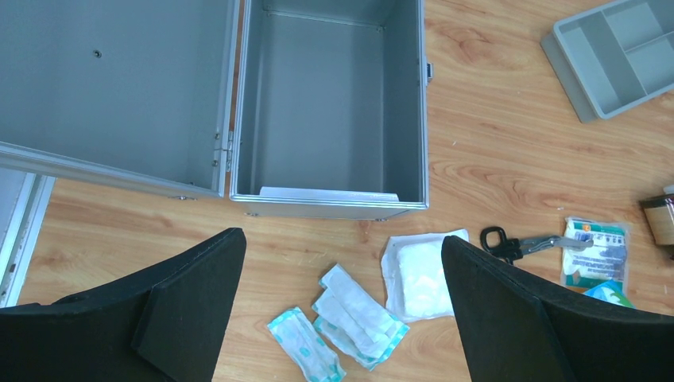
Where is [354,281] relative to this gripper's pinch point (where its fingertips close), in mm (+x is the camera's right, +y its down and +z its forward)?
(13, 76, 224)

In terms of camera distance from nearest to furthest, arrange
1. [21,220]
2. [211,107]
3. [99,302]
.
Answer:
[99,302]
[211,107]
[21,220]

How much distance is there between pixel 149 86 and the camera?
0.24 m

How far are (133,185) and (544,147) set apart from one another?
1.539 feet

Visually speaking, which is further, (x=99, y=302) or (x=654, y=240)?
(x=654, y=240)

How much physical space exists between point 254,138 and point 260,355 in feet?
0.75

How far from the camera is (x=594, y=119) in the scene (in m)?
0.45

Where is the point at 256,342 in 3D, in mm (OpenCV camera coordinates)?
(-89, 152, 351)

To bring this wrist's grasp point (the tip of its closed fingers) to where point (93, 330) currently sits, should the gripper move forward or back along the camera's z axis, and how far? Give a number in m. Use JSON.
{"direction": "back", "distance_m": 0.089}

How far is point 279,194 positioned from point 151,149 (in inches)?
3.66

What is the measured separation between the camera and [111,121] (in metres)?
0.21

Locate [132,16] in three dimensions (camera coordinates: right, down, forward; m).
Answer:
(-0.146, -0.123, 0.234)

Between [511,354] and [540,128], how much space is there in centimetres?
45.1

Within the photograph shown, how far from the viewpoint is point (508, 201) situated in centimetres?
42.9

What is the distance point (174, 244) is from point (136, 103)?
0.563ft

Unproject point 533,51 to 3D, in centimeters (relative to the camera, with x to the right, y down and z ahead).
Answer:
(26.7, -20.0, 47.5)

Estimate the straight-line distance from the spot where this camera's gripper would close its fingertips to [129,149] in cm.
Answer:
15.9

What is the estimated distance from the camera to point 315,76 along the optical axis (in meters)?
0.41

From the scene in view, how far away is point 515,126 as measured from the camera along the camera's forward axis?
45.0cm

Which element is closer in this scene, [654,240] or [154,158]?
[154,158]

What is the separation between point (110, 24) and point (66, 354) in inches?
9.41

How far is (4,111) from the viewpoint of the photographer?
0.16 metres

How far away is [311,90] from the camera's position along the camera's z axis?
1.322 ft

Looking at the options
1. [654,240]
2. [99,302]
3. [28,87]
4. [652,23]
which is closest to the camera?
[99,302]

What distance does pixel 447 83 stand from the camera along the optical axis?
442mm

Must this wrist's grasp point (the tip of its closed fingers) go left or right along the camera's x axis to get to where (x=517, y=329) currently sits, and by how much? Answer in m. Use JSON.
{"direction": "right", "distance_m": 0.043}
